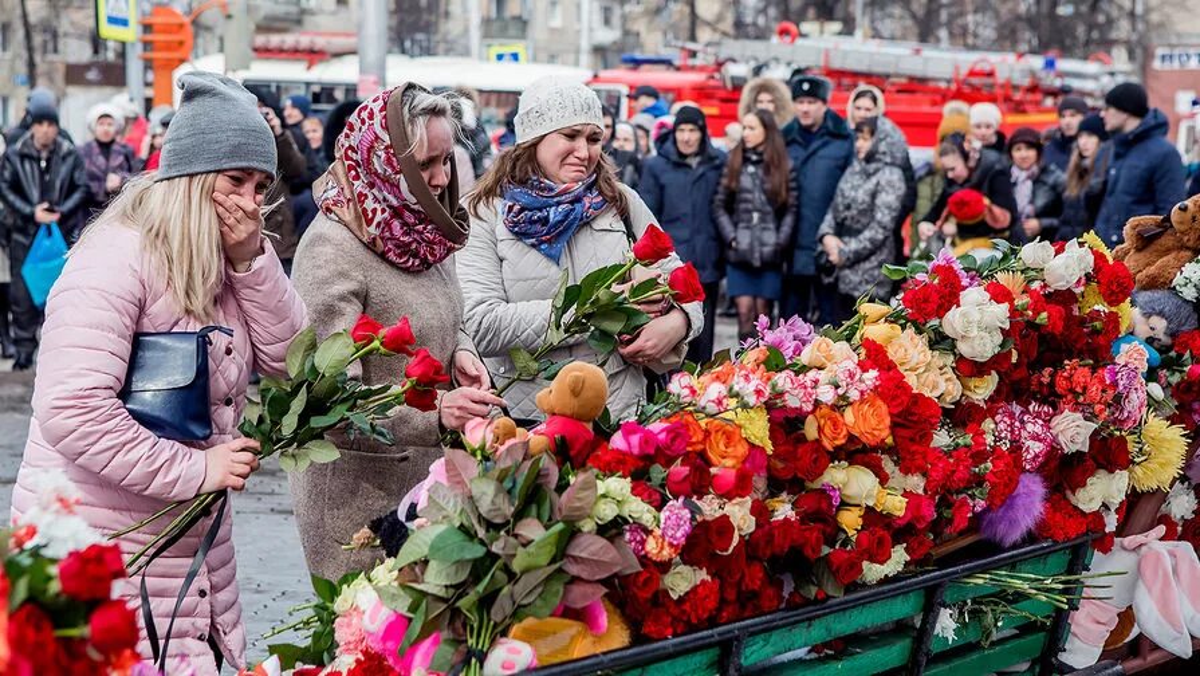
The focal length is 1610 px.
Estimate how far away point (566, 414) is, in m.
3.102
